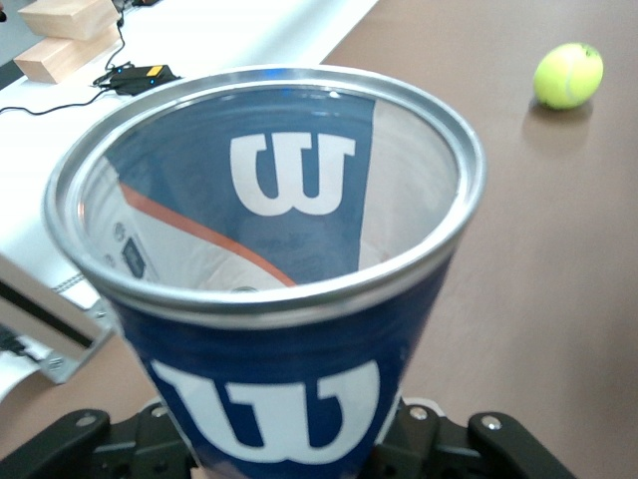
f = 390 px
Depth-wise, which is further back, the point at (x=336, y=344) or the point at (x=525, y=247)? Comparing how far the point at (x=336, y=344) and the point at (x=525, y=247) are from the camera, the farther is the point at (x=525, y=247).
Would you say the point at (x=329, y=221) lies more than 20cm from where the camera is? nope
the depth at the point at (x=278, y=204)? Looking through the camera, the point at (x=278, y=204) is about 13.3cm away.
How far away from the viewer does the point at (x=296, y=358) sit? From the look of it, the point at (x=296, y=358) is 6.1cm from the camera.
